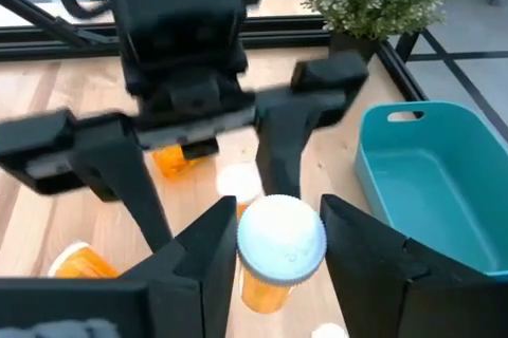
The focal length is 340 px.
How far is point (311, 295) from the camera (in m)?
0.338
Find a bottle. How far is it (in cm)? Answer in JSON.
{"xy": [78, 263], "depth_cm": 31.0}
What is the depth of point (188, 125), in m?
0.176
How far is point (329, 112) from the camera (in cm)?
20.7
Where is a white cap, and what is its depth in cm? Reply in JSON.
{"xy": [280, 228], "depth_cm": 9.7}
